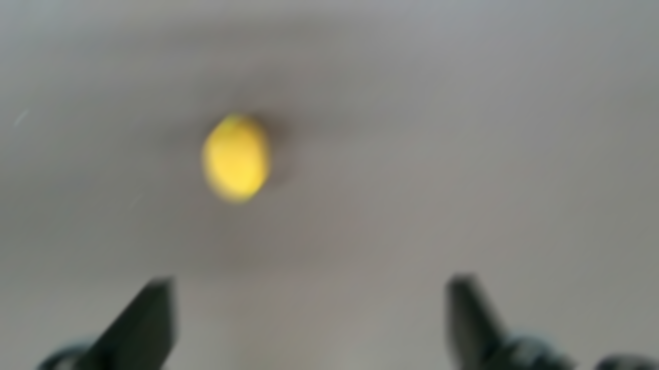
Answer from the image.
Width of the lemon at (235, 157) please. 7 centimeters.
